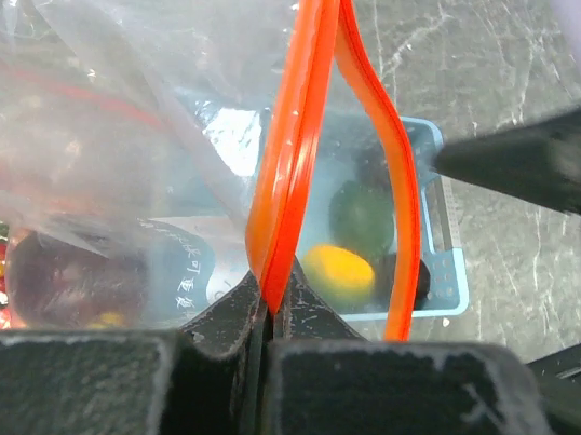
1. Say the depth of the point at 85,258. Measure in inches.
Roughly 14.1in.
2. Say the depth of the point at 120,276. Measure in inches.
Roughly 14.1in.
3. Say the depth of the point at 534,172. Measure in inches.
Roughly 7.0in.
4. Say the depth of the point at 107,249. Measure in inches.
Roughly 14.3in.
